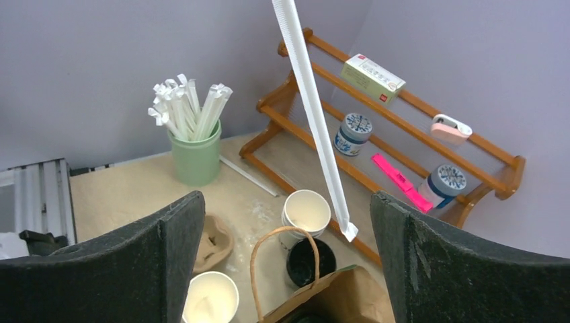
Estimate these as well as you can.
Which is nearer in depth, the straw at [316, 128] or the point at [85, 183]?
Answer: the straw at [316, 128]
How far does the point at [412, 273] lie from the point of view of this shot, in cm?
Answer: about 9.9 centimetres
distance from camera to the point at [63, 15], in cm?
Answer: about 45.4 centimetres
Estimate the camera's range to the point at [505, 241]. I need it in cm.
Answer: about 58.2 centimetres
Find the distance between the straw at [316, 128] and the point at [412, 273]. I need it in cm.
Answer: about 11.8 centimetres
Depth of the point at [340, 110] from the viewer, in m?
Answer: about 0.726 metres
